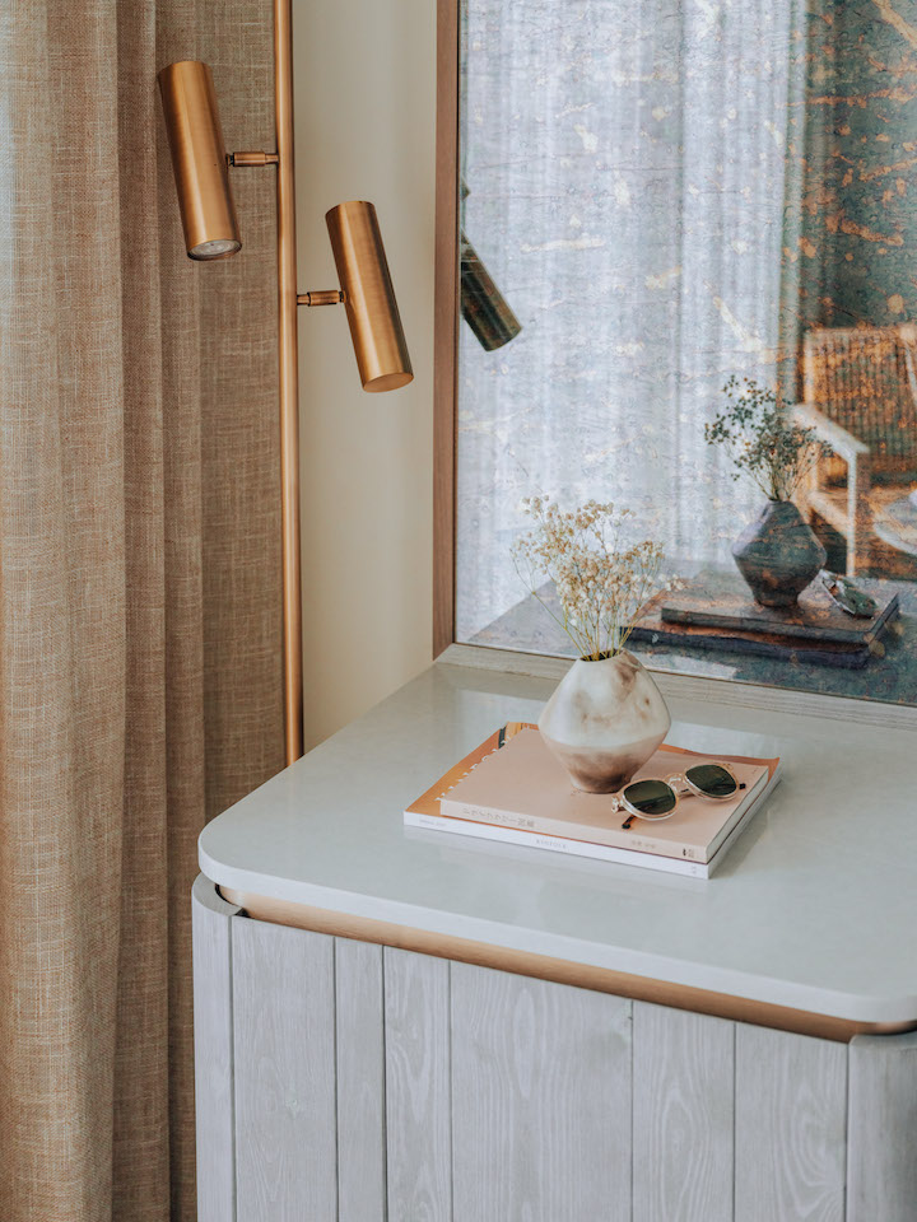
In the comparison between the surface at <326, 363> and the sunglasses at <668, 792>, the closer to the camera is the sunglasses at <668, 792>.
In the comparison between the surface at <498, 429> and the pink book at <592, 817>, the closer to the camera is the pink book at <592, 817>.
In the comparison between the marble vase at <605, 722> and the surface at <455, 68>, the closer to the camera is the marble vase at <605, 722>.
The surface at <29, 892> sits 242.2 cm from the camera.
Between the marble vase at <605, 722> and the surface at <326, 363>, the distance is 94.1 cm.
